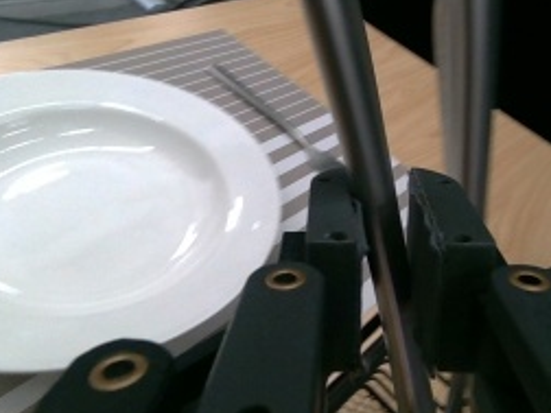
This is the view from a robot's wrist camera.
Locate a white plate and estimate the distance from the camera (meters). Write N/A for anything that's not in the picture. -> (71, 206), 0.295 meters
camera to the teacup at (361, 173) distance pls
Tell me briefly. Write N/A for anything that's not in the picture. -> N/A
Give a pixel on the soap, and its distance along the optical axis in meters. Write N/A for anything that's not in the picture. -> N/A
